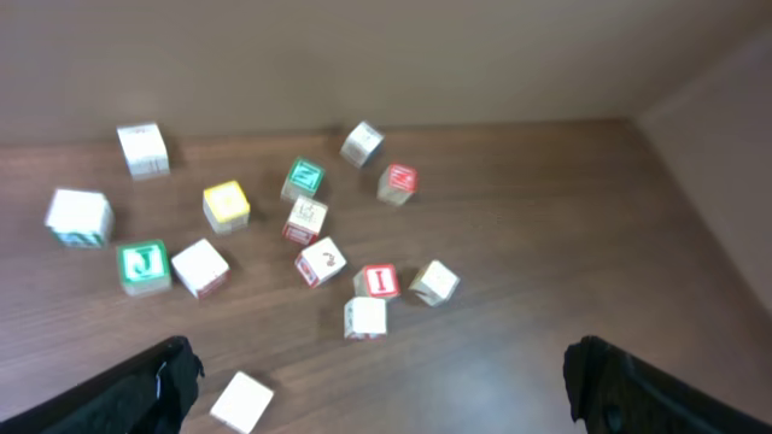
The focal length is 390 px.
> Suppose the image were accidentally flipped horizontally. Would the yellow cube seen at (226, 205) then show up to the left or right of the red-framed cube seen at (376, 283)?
right
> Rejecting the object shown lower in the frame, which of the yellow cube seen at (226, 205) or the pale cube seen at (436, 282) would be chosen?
the yellow cube
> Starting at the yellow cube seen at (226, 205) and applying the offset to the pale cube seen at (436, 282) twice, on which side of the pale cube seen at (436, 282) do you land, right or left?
right
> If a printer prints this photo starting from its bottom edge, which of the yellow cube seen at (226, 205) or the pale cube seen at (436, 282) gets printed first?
the pale cube
